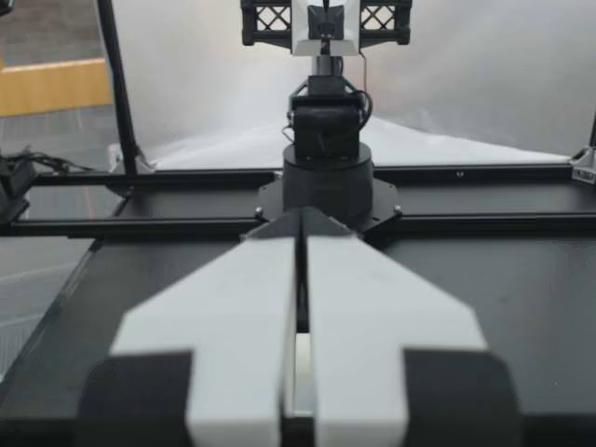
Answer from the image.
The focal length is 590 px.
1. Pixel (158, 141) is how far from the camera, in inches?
42.5 in, roughly.
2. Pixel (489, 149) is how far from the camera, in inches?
41.9 in, roughly.
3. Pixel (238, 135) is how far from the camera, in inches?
44.5 in, roughly.
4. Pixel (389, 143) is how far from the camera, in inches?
43.1 in, roughly.
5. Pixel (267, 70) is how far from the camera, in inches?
43.2 in, roughly.
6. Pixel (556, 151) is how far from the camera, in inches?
41.6 in, roughly.
